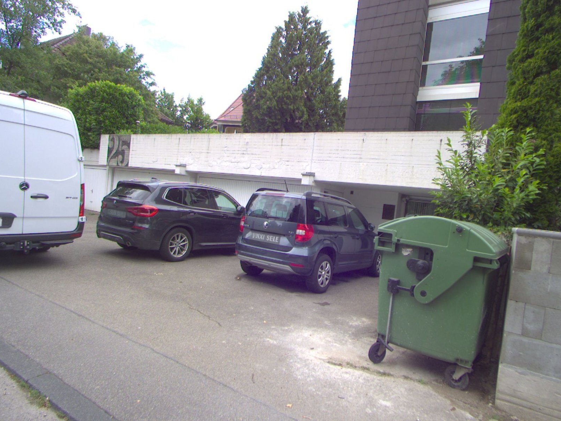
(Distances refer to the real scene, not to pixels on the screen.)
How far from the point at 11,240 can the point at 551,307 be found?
6.68 m

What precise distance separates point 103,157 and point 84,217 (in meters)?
10.8

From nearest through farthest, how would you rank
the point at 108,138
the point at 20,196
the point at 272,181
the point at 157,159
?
1. the point at 20,196
2. the point at 272,181
3. the point at 157,159
4. the point at 108,138

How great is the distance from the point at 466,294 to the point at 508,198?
1785 mm

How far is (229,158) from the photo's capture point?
1173cm

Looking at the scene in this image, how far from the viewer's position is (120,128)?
53.6ft

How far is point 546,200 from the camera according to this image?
4117 mm

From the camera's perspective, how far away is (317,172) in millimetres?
9862

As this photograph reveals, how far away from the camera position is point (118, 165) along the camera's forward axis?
15.3m

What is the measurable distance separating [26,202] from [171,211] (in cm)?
238

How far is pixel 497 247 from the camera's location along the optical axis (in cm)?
290

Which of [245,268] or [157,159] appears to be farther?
[157,159]

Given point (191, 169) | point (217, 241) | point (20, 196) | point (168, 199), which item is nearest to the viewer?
point (20, 196)

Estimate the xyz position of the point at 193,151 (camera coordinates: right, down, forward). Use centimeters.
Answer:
(-313, -206, 1271)

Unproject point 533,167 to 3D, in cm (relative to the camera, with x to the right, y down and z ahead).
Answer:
(312, -51, 413)

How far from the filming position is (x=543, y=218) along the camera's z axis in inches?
162

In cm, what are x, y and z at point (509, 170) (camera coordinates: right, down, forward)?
(297, -50, 436)

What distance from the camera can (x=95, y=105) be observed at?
16063 millimetres

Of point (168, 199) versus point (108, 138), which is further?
point (108, 138)

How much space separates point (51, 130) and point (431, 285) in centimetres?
607

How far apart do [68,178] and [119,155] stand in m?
9.84

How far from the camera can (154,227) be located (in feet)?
22.7

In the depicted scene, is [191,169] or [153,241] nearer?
[153,241]
